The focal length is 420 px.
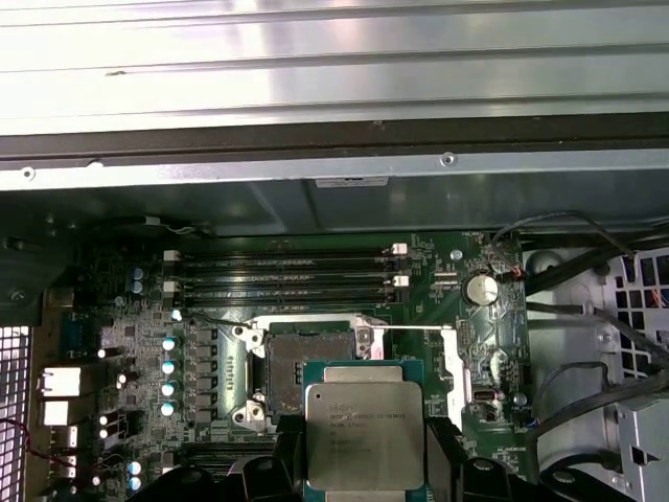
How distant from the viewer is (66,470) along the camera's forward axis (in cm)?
25.4

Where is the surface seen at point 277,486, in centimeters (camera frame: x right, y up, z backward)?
(-1.4, -5.7, -10.2)

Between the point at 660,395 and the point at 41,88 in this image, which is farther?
the point at 41,88

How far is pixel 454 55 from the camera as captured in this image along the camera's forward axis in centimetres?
31.5

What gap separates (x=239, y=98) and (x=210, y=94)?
0.92 inches

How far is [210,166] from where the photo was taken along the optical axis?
13.3cm

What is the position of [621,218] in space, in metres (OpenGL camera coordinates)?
(0.181, 0.025, -0.257)

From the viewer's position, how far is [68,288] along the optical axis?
258 mm

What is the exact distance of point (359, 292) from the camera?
275mm

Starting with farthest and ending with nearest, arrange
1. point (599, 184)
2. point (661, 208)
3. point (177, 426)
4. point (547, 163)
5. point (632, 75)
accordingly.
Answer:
point (632, 75) > point (177, 426) > point (661, 208) > point (599, 184) > point (547, 163)

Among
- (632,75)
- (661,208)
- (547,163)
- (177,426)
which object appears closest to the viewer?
(547,163)

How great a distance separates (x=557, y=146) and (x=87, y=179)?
152 mm

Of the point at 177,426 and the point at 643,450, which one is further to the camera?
the point at 177,426

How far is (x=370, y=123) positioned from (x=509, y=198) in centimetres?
9.8

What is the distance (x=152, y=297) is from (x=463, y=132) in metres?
0.231

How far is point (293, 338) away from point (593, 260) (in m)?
0.208

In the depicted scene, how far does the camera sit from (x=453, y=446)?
12.5cm

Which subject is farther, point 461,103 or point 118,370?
point 461,103

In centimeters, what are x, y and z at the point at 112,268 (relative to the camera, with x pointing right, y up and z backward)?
(-15.2, -0.8, -28.3)

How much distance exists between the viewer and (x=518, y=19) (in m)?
0.316

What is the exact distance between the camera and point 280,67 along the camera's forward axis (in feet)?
1.051

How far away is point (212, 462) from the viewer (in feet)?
0.867

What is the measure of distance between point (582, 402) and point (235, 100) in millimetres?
302
